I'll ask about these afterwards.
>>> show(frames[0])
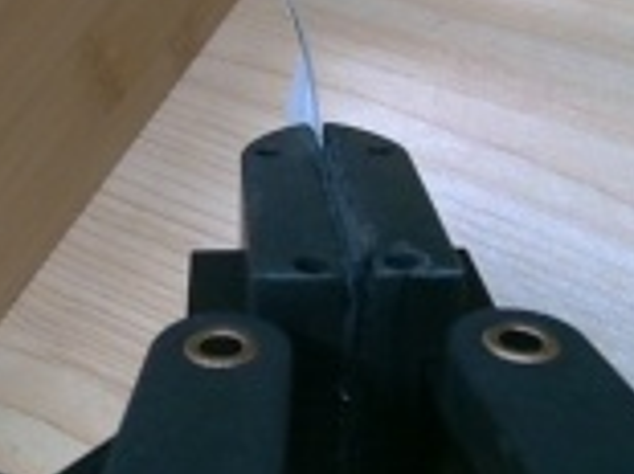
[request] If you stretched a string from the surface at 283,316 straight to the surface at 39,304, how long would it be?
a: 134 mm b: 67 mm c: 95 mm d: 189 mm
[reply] a
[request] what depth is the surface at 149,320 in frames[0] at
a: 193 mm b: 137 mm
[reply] a
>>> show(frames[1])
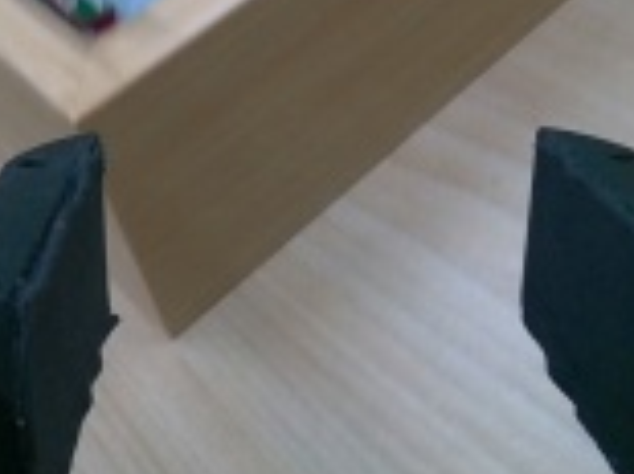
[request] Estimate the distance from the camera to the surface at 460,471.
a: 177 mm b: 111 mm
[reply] a
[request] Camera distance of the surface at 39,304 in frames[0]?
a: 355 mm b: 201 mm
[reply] b
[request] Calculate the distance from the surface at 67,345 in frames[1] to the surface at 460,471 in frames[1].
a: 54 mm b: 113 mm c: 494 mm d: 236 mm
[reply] b
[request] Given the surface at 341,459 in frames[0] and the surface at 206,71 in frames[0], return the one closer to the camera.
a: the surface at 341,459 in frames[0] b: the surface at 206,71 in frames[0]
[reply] a
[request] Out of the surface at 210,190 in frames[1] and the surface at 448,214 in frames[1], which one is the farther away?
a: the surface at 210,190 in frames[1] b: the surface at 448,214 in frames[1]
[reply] b
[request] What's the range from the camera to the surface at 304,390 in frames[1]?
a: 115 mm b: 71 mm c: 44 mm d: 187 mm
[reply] d
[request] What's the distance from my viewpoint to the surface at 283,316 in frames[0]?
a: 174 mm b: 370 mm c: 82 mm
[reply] c
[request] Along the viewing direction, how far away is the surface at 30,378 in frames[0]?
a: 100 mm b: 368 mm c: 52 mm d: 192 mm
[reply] d
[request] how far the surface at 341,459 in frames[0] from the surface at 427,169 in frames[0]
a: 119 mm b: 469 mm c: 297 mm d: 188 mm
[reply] a
